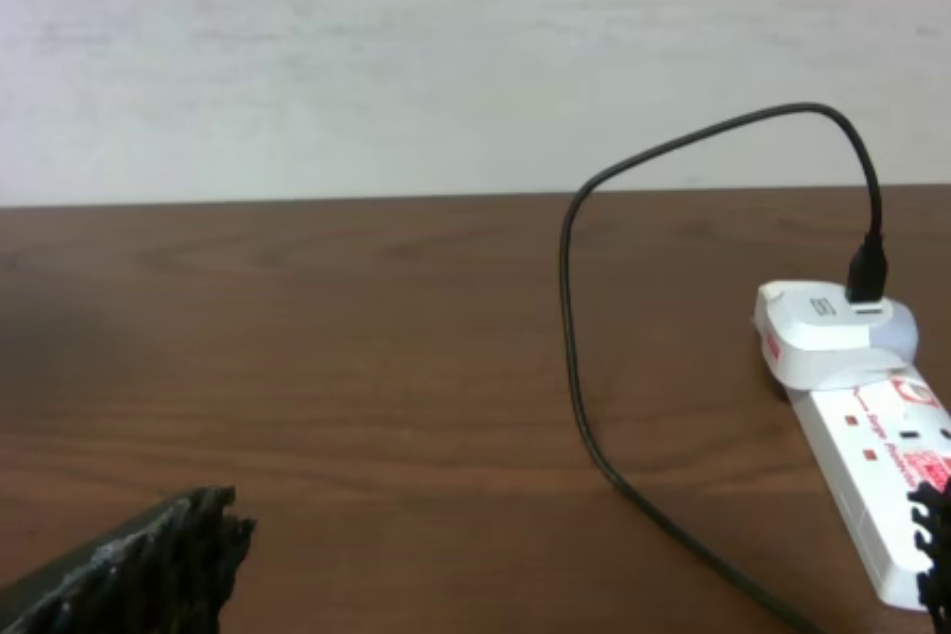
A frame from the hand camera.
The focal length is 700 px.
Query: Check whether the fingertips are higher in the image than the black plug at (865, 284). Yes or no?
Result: No
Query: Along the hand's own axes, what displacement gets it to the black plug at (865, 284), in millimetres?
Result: Right 145 millimeters / down 66 millimeters / forward 240 millimeters
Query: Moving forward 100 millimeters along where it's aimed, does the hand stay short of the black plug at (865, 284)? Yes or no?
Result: Yes
